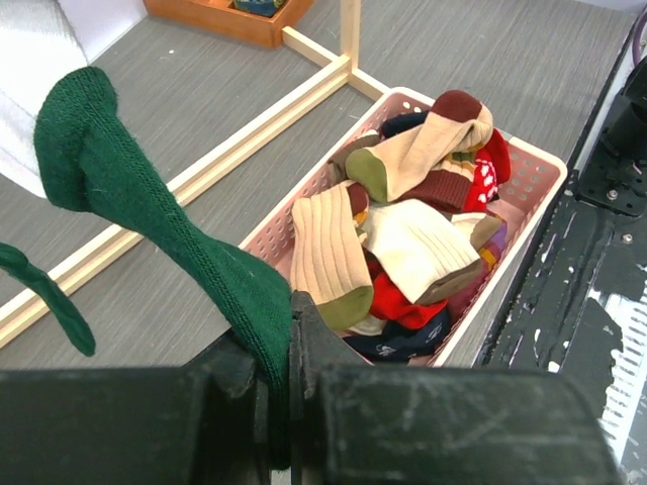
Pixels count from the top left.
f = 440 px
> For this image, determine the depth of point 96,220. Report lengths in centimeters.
53.2 cm
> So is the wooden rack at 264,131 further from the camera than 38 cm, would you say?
yes
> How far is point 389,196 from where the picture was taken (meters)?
0.443 m
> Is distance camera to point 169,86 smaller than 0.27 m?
no
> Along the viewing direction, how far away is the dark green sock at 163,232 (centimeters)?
8.9 cm
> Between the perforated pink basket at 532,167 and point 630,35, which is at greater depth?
point 630,35
